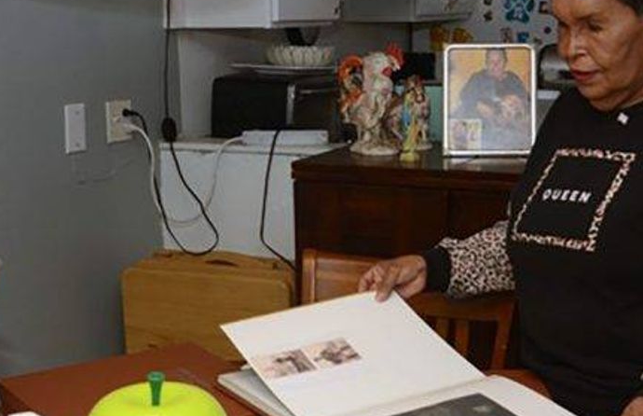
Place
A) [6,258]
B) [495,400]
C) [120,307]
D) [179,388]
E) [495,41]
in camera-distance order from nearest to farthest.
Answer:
[179,388] < [495,400] < [6,258] < [120,307] < [495,41]

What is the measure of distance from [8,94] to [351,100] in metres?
0.87

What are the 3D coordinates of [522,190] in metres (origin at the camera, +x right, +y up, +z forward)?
(0.31, 0.03, 1.53)

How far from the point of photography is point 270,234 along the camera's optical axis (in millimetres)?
2628

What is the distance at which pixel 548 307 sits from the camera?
1.45 metres

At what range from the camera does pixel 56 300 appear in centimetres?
231

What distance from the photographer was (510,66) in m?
2.56

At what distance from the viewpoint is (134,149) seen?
2569 millimetres

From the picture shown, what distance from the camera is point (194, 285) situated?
94.3 inches

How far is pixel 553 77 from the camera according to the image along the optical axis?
314 centimetres

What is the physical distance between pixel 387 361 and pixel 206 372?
0.87ft

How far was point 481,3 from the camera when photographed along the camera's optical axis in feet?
14.4

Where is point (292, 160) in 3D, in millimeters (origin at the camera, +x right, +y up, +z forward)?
(-74, 119, 2566)

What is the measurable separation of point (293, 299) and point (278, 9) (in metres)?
0.74

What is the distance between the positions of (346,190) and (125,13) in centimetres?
69

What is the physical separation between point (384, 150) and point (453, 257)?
3.24 ft

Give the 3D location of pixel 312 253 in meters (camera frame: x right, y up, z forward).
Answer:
(-0.01, -0.08, 1.71)

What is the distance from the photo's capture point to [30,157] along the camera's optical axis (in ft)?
7.21

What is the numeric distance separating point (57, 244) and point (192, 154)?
497 mm

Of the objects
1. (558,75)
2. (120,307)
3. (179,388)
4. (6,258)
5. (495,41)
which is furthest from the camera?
(495,41)

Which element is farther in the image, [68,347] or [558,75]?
[558,75]

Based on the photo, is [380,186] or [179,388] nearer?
[179,388]
